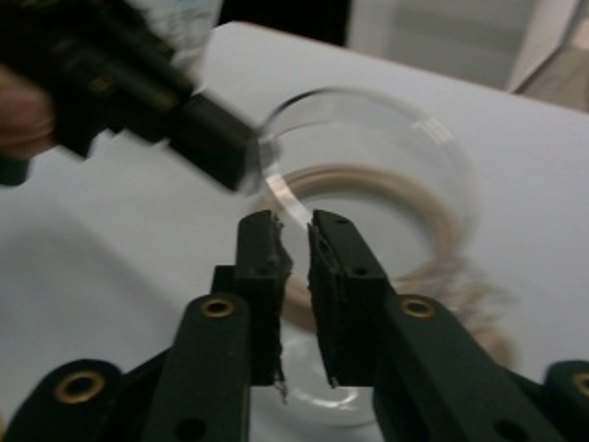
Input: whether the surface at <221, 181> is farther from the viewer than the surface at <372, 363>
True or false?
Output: true
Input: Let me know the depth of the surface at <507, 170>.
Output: approx. 33.8 centimeters
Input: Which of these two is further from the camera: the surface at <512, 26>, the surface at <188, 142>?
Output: the surface at <512, 26>
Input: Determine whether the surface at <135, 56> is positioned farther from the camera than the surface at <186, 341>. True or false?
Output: true
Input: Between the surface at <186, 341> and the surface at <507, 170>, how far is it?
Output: approx. 34.1 centimeters
